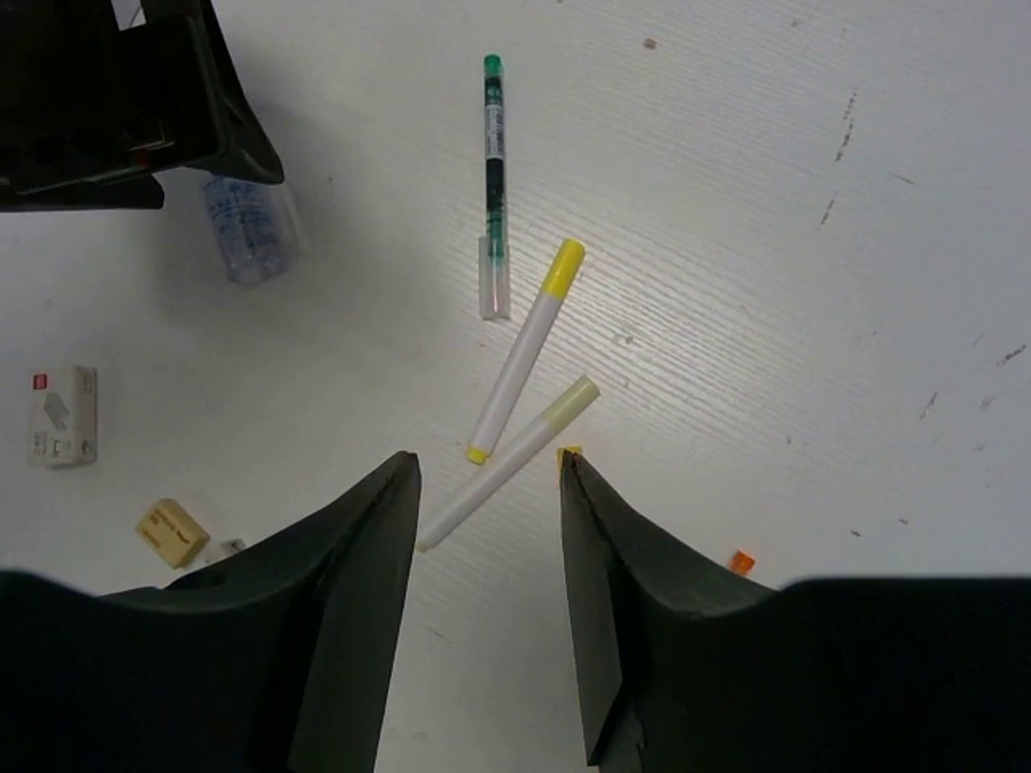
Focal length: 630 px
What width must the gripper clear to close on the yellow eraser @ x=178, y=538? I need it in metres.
About 0.024 metres across.
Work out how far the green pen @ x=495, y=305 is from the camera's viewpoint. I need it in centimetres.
I'd say 32.7 centimetres.
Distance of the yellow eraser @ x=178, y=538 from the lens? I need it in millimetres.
I'd estimate 334 millimetres.
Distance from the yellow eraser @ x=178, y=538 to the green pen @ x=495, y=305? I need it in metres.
Estimated: 0.210 metres.
